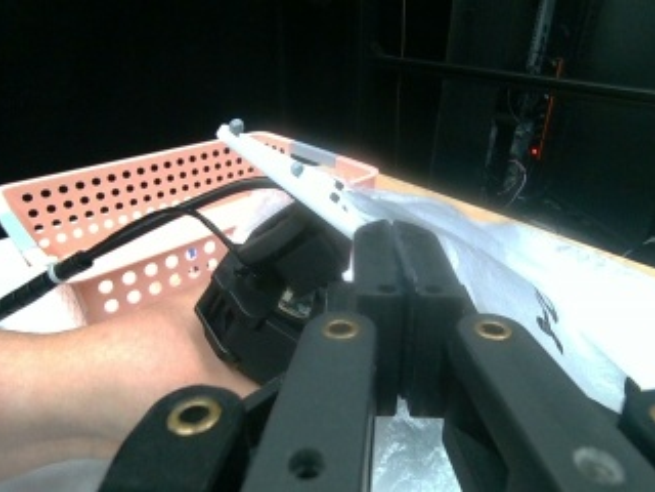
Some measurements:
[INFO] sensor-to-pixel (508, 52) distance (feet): 5.0
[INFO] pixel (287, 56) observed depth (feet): 5.2
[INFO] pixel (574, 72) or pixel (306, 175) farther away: pixel (574, 72)
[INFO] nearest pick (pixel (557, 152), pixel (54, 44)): pixel (54, 44)
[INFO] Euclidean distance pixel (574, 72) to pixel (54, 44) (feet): 5.6
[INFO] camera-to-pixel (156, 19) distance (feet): 3.9
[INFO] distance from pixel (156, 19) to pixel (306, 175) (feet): 4.1
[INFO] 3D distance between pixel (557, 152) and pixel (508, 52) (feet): 1.6
